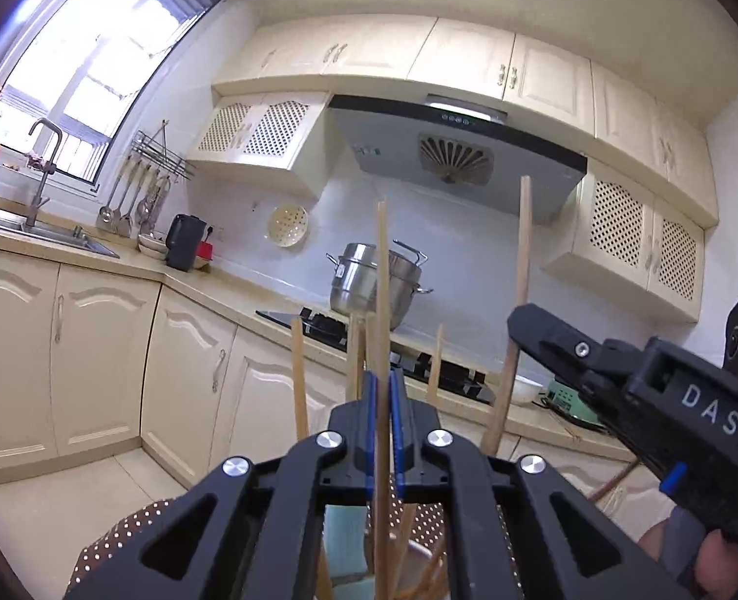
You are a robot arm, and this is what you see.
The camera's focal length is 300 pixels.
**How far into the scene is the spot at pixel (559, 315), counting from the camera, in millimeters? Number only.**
1109

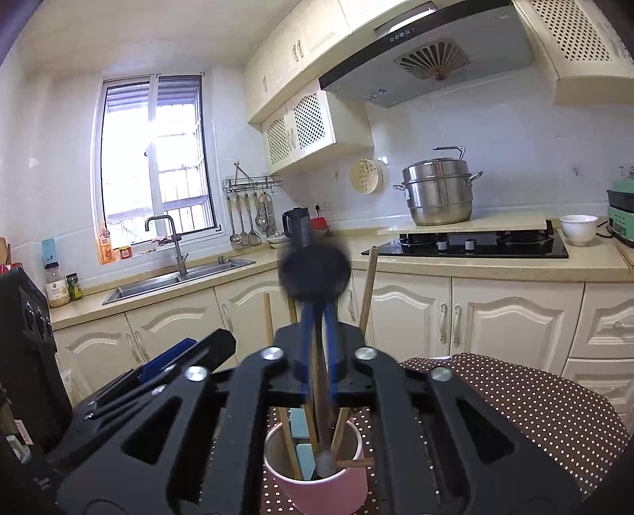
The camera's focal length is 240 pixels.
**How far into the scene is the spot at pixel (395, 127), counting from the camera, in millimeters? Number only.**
1231

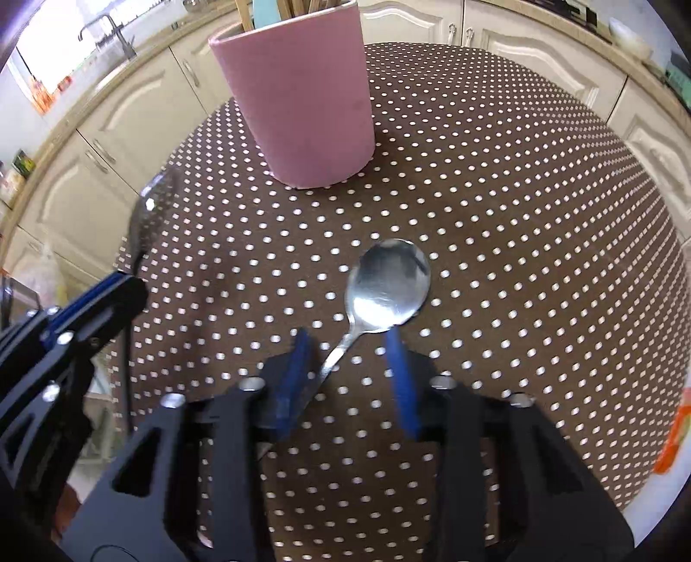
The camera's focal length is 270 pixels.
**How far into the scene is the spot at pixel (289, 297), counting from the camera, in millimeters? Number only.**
144

